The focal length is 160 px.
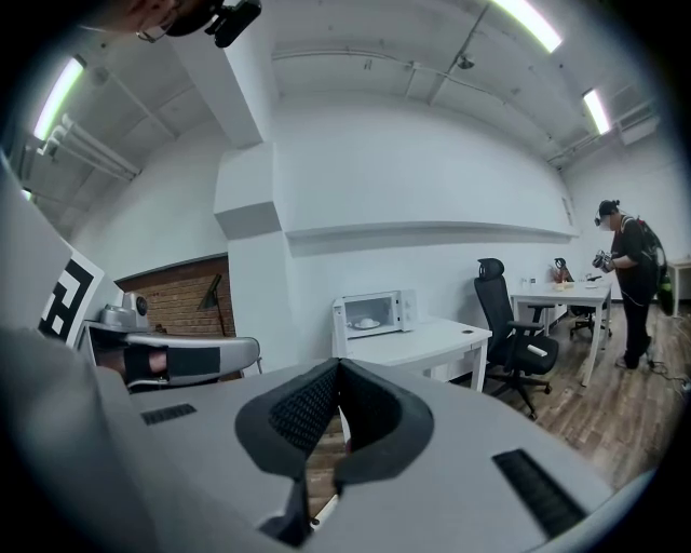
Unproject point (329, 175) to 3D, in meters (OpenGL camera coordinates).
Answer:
(-0.105, 0.712, -1.045)

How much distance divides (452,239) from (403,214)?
0.558 metres

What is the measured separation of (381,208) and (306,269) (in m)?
0.680

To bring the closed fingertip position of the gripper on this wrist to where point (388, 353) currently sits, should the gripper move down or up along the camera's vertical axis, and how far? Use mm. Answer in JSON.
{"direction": "down", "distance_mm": 279}

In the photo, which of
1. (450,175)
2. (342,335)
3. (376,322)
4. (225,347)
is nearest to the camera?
(225,347)

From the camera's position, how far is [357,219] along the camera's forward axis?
1.039 metres

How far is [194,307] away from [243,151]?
1.268m

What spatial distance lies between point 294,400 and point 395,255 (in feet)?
4.008

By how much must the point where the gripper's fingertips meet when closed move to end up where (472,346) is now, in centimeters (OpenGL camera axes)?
(60.8, -27.8, -51.0)

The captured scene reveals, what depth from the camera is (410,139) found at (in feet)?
3.689

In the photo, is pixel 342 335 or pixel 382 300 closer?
pixel 342 335

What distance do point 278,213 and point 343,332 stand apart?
0.777m

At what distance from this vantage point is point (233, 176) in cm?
83.2

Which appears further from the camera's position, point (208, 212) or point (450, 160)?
point (450, 160)

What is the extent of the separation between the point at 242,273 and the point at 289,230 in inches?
16.38

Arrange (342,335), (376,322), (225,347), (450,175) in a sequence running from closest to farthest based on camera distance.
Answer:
(225,347)
(342,335)
(376,322)
(450,175)

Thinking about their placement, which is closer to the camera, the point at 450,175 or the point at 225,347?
the point at 225,347

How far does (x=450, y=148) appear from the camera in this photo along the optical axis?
1.153 m

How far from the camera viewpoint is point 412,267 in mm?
1197

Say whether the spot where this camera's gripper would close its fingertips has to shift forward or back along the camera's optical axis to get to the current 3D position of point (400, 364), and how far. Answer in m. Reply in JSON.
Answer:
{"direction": "forward", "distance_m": 0.465}

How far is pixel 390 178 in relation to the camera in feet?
3.533

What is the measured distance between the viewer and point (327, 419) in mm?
87

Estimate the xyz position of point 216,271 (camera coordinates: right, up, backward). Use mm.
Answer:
(-1000, 34, -1081)

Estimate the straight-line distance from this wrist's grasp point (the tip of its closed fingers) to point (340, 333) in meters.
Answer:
0.452

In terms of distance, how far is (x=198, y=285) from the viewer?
108.0cm

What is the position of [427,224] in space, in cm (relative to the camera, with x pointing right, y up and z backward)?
(63.3, 39.9, -114.2)

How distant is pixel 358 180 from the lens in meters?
1.057
